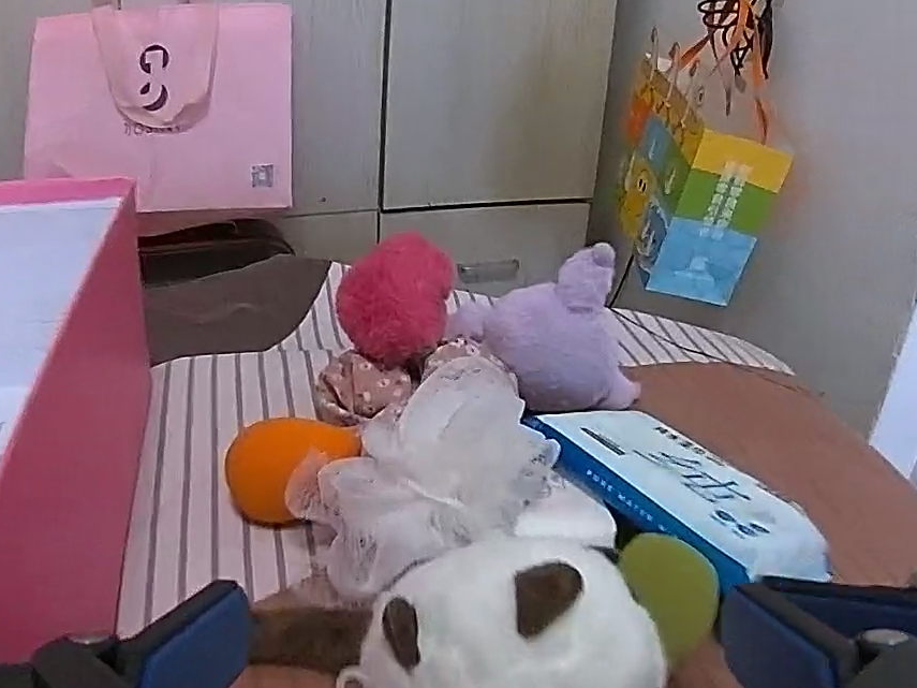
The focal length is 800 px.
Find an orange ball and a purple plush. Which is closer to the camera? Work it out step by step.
Orange ball: at (265, 451), depth ≈ 29.0 cm
Purple plush: at (551, 334), depth ≈ 34.7 cm
Comparison: 29.0 < 34.7
Answer: orange ball
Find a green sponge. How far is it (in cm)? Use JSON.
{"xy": [676, 586], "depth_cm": 25.7}
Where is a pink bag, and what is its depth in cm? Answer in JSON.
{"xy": [176, 97], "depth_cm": 81.7}
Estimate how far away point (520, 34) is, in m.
1.050
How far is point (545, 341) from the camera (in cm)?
34.8
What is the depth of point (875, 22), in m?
0.638
